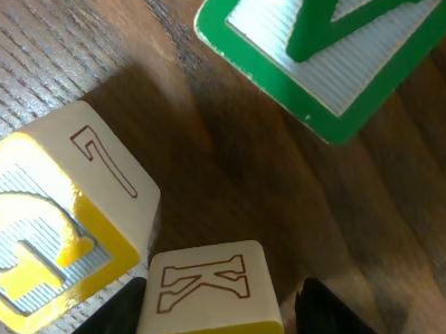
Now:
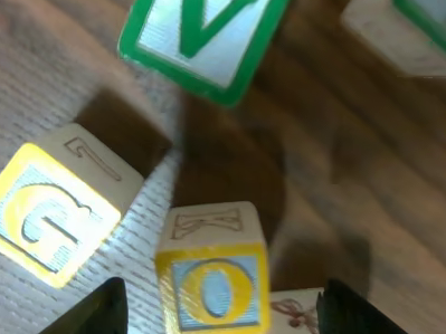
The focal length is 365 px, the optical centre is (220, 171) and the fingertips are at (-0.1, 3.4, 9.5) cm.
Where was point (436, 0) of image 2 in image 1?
out of view
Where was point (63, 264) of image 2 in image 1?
[39, 306]
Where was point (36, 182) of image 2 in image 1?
[21, 190]
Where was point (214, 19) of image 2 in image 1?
[351, 14]
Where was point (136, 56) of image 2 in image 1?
[219, 41]
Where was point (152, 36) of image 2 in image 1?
[251, 16]
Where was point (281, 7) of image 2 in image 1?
out of view
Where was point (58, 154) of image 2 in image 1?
[60, 152]
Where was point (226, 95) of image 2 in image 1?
[334, 127]
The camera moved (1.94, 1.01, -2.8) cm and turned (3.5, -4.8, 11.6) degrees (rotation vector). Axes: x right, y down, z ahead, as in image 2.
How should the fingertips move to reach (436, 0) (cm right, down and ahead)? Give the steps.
Match in image 1: out of view, so can't triangulate
Depth by eye ≈ 7.9 cm
Right of the camera = (x − centre x) × depth ÷ focal length = (436 − 220) × 7.9 ÷ 365 = 4.7 cm
Down from the camera = (y − centre y) × depth ÷ focal length = (0 − 171) × 7.9 ÷ 365 = -3.7 cm
From the fingertips = (right, down, depth) − fingertips = (4.7, -3.7, 7.9) − (-0.1, 3.4, 9.5) = (4.8, -7.1, -1.6) cm
Is that point where the fingertips would close? no
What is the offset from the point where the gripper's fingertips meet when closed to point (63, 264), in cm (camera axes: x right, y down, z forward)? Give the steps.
Match in image 1: (39, 306)
Lens distortion: small
Without the rotation = (39, 306) rotated by (-3.5, 4.8, -11.6) degrees = (103, 357)
Disparity in y = 357 − 264 = 93 px
Pixels from centre = 357 − 171 = 186 px
Depth = (focal length × move down − pixels from centre × move ahead) ÷ disparity = (365 × 1.01 − 186 × (-2.8)) ÷ 93 = (368.65 − (-520.8)) ÷ 93 = 889.45 ÷ 93 = 9.6 cm
Right of the camera = (x − centre x) × depth ÷ focal length = (63 − 220) × 9.6 ÷ 365 = -4.1 cm
Down from the camera = (y − centre y) × depth ÷ focal length = (264 − 171) × 9.6 ÷ 365 = 2.4 cm
From the fingertips = (right, down, depth) − fingertips = (-4.1, 2.4, 9.6) − (-0.1, 3.4, 9.5) = (-4.0, -1.0, 0.1) cm
Is that point where the fingertips would close? maybe
